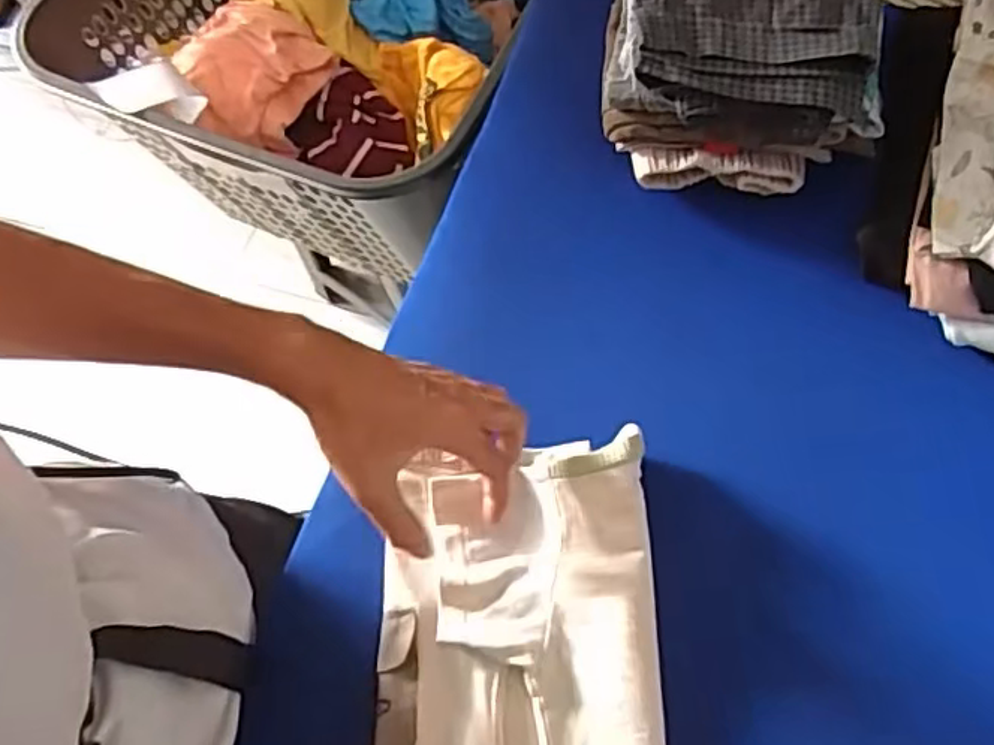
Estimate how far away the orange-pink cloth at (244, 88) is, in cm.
82.9
